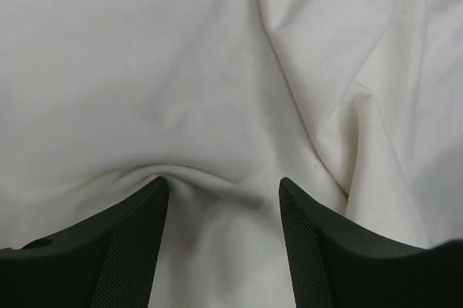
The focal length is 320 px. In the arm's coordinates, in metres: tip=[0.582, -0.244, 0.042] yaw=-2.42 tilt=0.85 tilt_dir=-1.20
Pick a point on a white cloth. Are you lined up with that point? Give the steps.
White cloth: at (225, 70)
Going straight down, the gripper lands at: (214, 178)
Error right in the picture: about 0.004 m
Error up in the picture: about 0.053 m
Picture right, in the arm's axes = (cos(yaw), sin(yaw)) = (cos(-2.42), sin(-2.42)) = (-0.751, -0.661)
Picture up, in the arm's axes = (-sin(yaw), cos(yaw)) = (0.661, -0.751)
Move = error right * picture right + error up * picture up = 0.004 * (-0.751, -0.661) + 0.053 * (0.661, -0.751) = (0.032, -0.042) m
New position = tip + move = (0.582, -0.244) + (0.032, -0.042) = (0.614, -0.286) m
Distance to move = sqrt(0.032^2 + (-0.042)^2) = 0.053 m
Lined up (within 0.02 m)? 0.053 >= 0.02, so no
